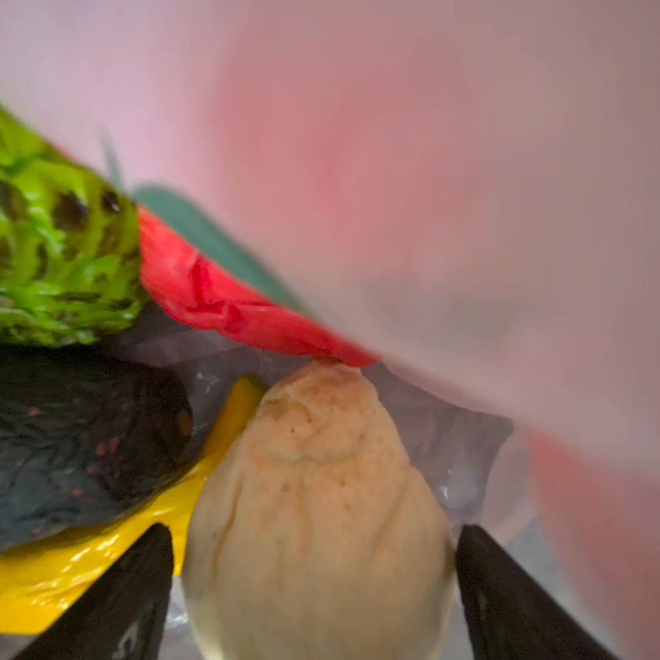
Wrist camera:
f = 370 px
I'm trying to aim at the beige fruit @ x=314, y=457 — tell me the sideways and up/down shift. Give it in meters. Answer: 0.002 meters to the left; 0.027 meters up
How much distance separates the camera from the beige fruit @ x=314, y=457 (meters)? Answer: approx. 0.083 meters
